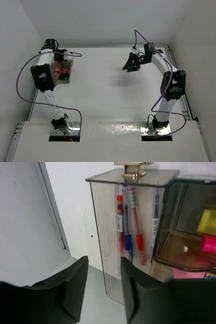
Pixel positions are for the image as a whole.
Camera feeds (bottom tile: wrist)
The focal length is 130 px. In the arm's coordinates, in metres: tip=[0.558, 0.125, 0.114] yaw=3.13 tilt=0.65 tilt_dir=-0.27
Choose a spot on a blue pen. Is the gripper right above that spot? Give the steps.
Blue pen: pixel (126, 229)
Going straight down, the gripper lands at: (138, 224)
Gap right in the picture: about -0.017 m
Gap up in the picture: about -0.013 m
Picture right, in the arm's axes = (cos(yaw), sin(yaw)) = (cos(3.13), sin(3.13)) = (-1.000, 0.012)
Picture up, in the arm's axes = (-sin(yaw), cos(yaw)) = (-0.012, -1.000)
Move = gap right * picture right + gap up * picture up = -0.017 * (-1.000, 0.012) + (-0.013) * (-0.012, -1.000) = (0.017, 0.013) m
Goal = tip + move = (0.558, 0.125) + (0.017, 0.013) = (0.575, 0.138) m
Distance to move = sqrt(0.017^2 + 0.013^2) = 0.021 m
Lined up (within 0.02 m)? 0.021 >= 0.02, so no
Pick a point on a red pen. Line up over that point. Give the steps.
Red pen: pixel (136, 226)
Going straight down, the gripper lands at: (138, 224)
Gap right in the picture: about -0.003 m
Gap up in the picture: about -0.005 m
Picture right, in the arm's axes = (cos(yaw), sin(yaw)) = (cos(3.13), sin(3.13)) = (-1.000, 0.012)
Picture up, in the arm's axes = (-sin(yaw), cos(yaw)) = (-0.012, -1.000)
Move = gap right * picture right + gap up * picture up = -0.003 * (-1.000, 0.012) + (-0.005) * (-0.012, -1.000) = (0.003, 0.005) m
Goal = tip + move = (0.558, 0.125) + (0.003, 0.005) = (0.561, 0.130) m
Distance to move = sqrt(0.003^2 + 0.005^2) = 0.006 m
Lined up before moving (within 0.02 m)? 0.006 < 0.02, so yes
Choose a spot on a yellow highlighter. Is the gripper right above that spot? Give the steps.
Yellow highlighter: pixel (206, 221)
Going straight down, the gripper lands at: (138, 224)
Gap right in the picture: about 0.078 m
Gap up in the picture: about 0.039 m
Picture right, in the arm's axes = (cos(yaw), sin(yaw)) = (cos(3.13), sin(3.13)) = (-1.000, 0.012)
Picture up, in the arm's axes = (-sin(yaw), cos(yaw)) = (-0.012, -1.000)
Move = gap right * picture right + gap up * picture up = 0.078 * (-1.000, 0.012) + 0.039 * (-0.012, -1.000) = (-0.078, -0.038) m
Goal = tip + move = (0.558, 0.125) + (-0.078, -0.038) = (0.480, 0.087) m
Distance to move = sqrt((-0.078)^2 + (-0.038)^2) = 0.087 m
Lined up (within 0.02 m)? 0.087 >= 0.02, so no
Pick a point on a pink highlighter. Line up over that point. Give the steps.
Pink highlighter: pixel (209, 243)
Going straight down, the gripper lands at: (138, 224)
Gap right in the picture: about 0.088 m
Gap up in the picture: about 0.023 m (measured in the arm's xy plane; from this camera angle, the point appears below the landing spot)
Picture right, in the arm's axes = (cos(yaw), sin(yaw)) = (cos(3.13), sin(3.13)) = (-1.000, 0.012)
Picture up, in the arm's axes = (-sin(yaw), cos(yaw)) = (-0.012, -1.000)
Move = gap right * picture right + gap up * picture up = 0.088 * (-1.000, 0.012) + 0.023 * (-0.012, -1.000) = (-0.088, -0.022) m
Goal = tip + move = (0.558, 0.125) + (-0.088, -0.022) = (0.470, 0.103) m
Distance to move = sqrt((-0.088)^2 + (-0.022)^2) = 0.091 m
Lined up before moving (within 0.02 m)? 0.091 >= 0.02, so no
